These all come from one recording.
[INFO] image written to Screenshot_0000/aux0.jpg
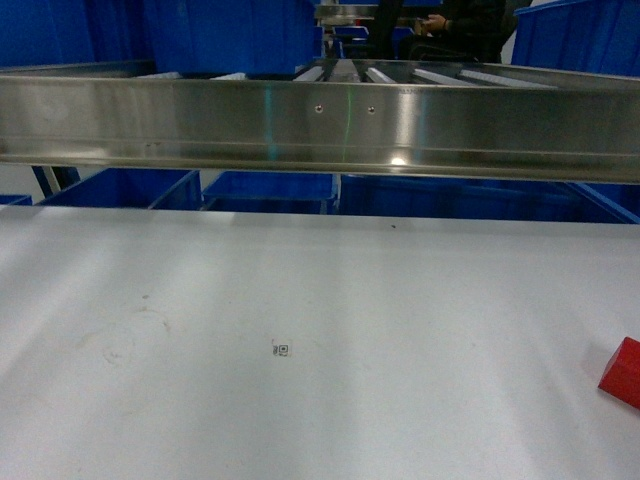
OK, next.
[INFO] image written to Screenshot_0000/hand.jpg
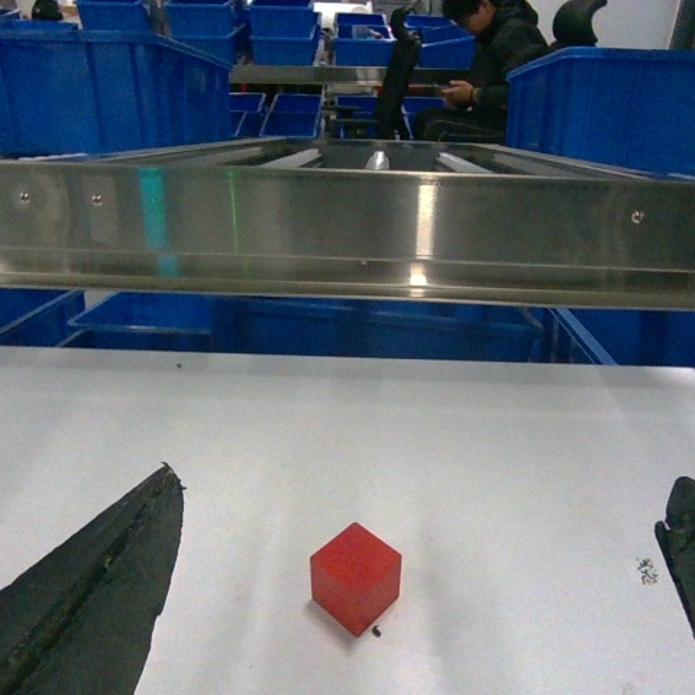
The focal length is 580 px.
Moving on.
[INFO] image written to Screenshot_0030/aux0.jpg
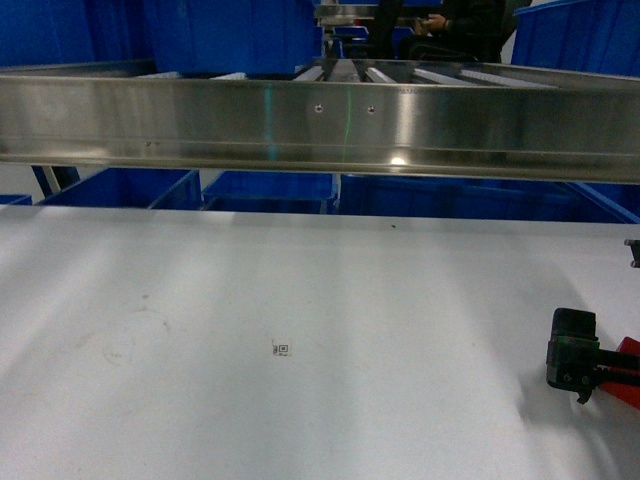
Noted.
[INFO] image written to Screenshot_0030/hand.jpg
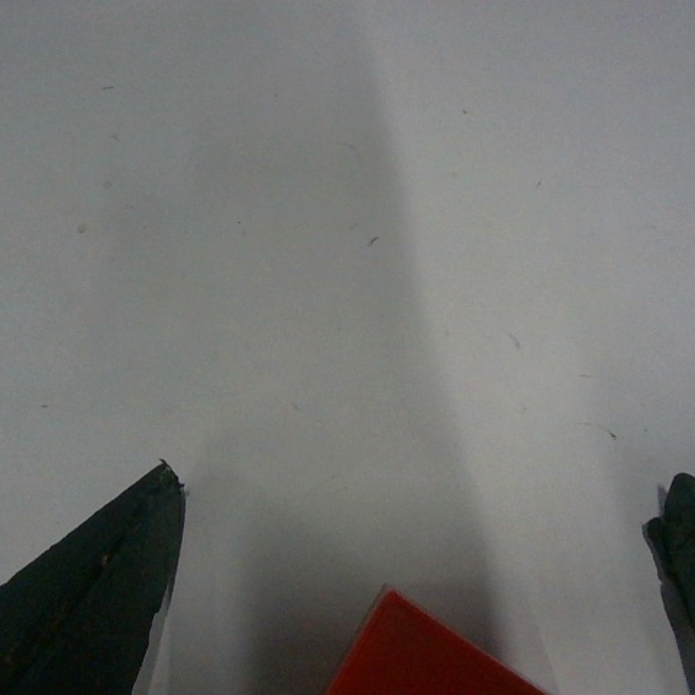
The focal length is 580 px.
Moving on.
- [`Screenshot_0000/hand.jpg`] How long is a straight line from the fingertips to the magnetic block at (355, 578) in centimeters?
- 20.9 cm.
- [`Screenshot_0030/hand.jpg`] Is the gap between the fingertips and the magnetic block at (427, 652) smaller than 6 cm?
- Yep.
